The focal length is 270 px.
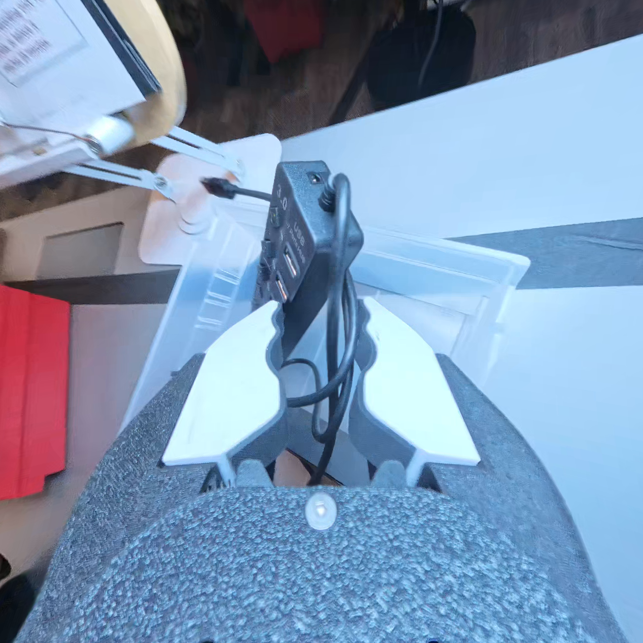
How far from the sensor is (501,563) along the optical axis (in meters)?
0.04

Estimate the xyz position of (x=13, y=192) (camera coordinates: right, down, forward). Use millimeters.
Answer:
(-2767, -1161, 2426)

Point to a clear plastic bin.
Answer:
(452, 275)

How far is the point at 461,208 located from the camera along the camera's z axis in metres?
0.23

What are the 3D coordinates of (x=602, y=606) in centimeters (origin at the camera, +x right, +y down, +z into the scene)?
(4.4, 4.5, 4.2)

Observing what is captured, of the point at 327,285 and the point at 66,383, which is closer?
the point at 327,285

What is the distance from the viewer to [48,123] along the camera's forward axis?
0.598 feet

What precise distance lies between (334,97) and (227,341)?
148.6 cm

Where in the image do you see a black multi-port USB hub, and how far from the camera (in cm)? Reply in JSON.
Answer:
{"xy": [306, 240], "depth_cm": 10.4}

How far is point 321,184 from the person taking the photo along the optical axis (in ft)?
0.36

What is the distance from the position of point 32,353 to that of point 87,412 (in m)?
0.12

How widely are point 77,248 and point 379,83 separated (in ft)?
3.77

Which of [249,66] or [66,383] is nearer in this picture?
[66,383]

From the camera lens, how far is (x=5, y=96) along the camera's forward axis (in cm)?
17.5

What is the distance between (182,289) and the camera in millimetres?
208

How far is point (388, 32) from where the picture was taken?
101.8cm

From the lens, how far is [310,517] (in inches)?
1.97

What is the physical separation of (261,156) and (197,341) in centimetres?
23.9

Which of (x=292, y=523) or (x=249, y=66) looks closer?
(x=292, y=523)
